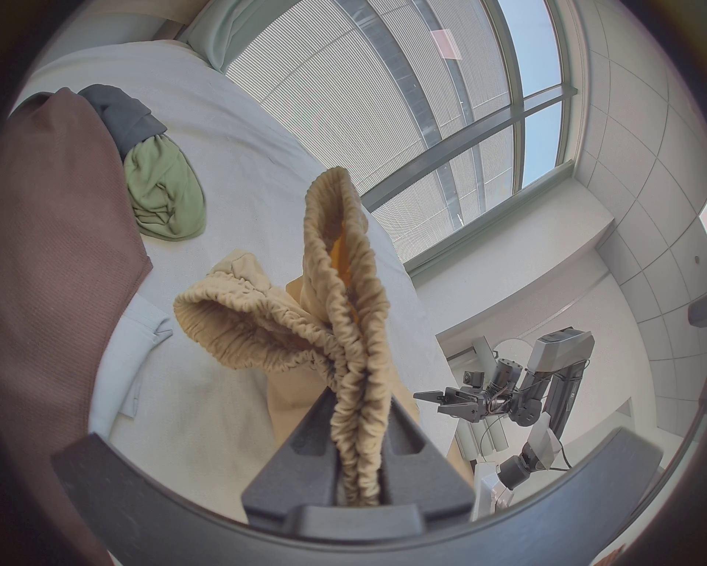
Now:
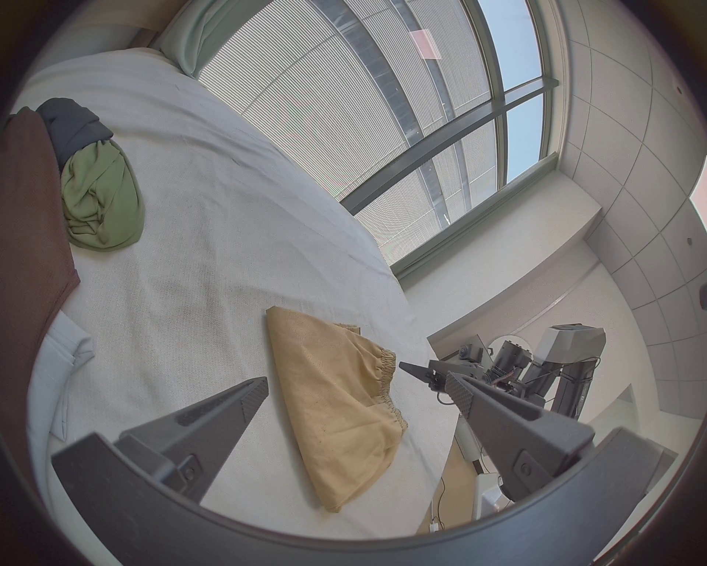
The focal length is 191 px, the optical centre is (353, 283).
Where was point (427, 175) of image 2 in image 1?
[442, 174]
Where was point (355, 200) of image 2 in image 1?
[373, 198]
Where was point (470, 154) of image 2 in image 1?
[487, 156]
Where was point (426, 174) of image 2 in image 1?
[441, 172]
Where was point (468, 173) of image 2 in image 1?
[484, 176]
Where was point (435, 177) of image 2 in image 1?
[450, 176]
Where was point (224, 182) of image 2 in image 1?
[266, 181]
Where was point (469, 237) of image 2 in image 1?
[481, 239]
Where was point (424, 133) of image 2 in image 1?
[442, 132]
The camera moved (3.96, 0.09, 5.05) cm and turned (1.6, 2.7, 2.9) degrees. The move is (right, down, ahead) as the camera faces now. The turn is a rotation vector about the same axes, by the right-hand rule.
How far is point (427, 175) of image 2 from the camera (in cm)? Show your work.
In image 1: (442, 174)
Lens distortion: too large to triangulate
Estimated depth: about 141.7 cm
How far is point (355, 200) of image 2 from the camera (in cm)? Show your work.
In image 1: (373, 198)
Lens distortion: small
Corrected for the turn = (373, 198) rotated by (-1.6, -2.7, -2.9) degrees = (360, 204)
Parallax in x = 360 - 355 = 5 px, too small to triangulate
Estimated depth: about 140.5 cm
